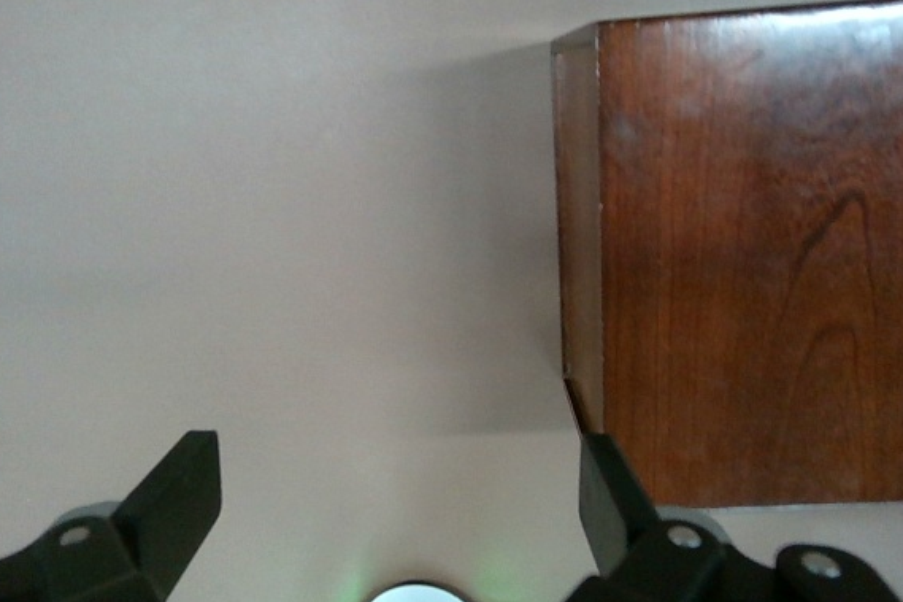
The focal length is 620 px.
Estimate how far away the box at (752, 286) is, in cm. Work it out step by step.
True size ≈ 33.4 cm
Endpoints: (746, 14), (758, 503)
Size in pixels = sqrt((758 - 746)^2 + (503 - 14)^2) = 489 px
Distance = focal length * true size / size in pixels = 620 * 33.4 / 489 = 42.3 cm
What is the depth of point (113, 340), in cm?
66.3
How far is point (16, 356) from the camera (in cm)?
67.2
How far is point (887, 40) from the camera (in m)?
0.360
